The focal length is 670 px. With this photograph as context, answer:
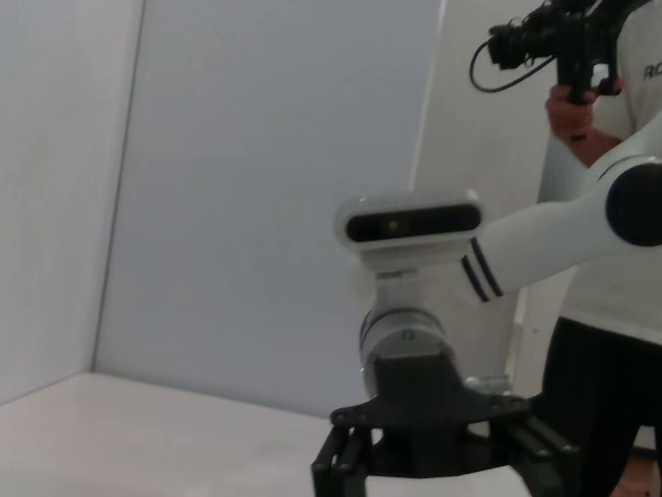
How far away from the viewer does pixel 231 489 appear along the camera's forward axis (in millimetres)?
627

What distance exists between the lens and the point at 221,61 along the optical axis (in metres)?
0.892

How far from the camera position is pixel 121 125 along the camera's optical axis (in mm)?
894

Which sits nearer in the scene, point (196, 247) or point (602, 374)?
point (196, 247)

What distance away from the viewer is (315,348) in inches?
35.66

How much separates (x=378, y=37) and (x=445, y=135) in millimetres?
958

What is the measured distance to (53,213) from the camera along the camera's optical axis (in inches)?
30.47

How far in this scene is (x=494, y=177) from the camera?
1.782m

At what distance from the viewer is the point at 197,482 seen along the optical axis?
632mm

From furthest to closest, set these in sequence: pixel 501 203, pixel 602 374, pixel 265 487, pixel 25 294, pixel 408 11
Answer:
pixel 501 203 > pixel 602 374 > pixel 408 11 > pixel 25 294 > pixel 265 487

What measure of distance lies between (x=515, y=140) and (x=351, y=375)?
108.7 centimetres

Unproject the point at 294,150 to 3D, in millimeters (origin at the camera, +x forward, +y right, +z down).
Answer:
(890, -49, -131)

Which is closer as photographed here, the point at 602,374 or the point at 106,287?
the point at 106,287

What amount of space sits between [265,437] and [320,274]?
22.8 cm

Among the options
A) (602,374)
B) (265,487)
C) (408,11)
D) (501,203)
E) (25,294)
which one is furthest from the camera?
(501,203)

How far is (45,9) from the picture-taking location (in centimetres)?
67.9

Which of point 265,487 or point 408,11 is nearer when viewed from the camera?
point 265,487

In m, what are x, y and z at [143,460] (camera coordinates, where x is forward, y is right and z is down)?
(0.661, -0.185, 0.210)

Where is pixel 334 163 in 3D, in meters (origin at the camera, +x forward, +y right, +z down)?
(0.886, 0.005, -0.113)

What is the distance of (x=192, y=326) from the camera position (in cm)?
92.0

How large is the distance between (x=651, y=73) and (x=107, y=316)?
0.898 m

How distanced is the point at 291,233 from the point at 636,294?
56.1 centimetres

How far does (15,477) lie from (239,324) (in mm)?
377
